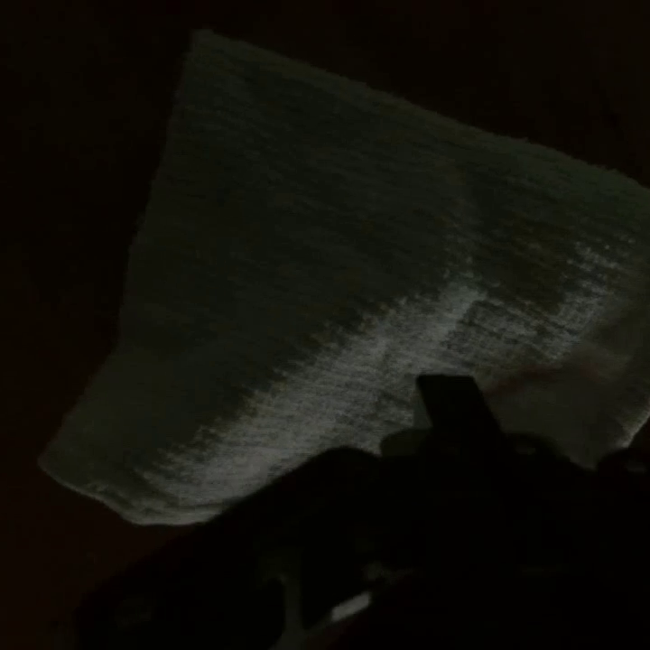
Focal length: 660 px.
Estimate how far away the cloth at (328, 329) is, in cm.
24.4
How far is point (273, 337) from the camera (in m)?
0.226
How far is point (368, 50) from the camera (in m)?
0.251
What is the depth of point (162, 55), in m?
0.250
